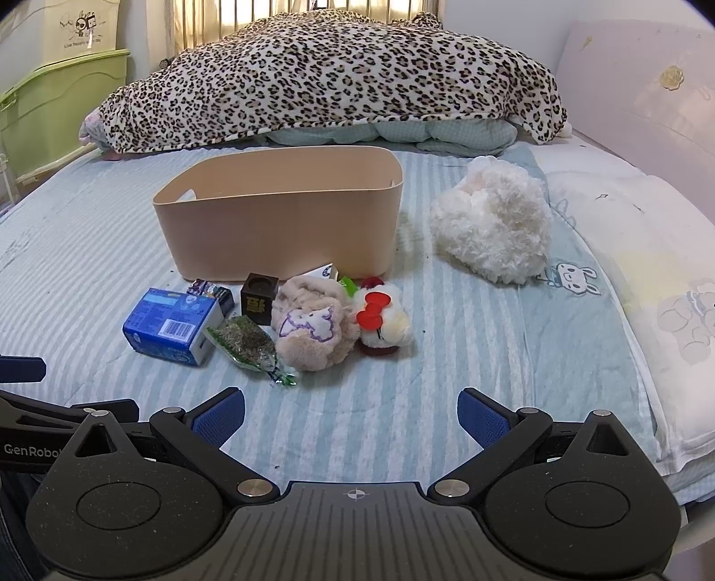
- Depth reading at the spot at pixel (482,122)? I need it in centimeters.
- 71.4 centimeters
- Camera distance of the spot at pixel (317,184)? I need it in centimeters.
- 49.1 centimeters
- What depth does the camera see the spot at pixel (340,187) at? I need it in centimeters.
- 49.4 centimeters
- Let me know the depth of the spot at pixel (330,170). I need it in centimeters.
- 47.7 centimeters
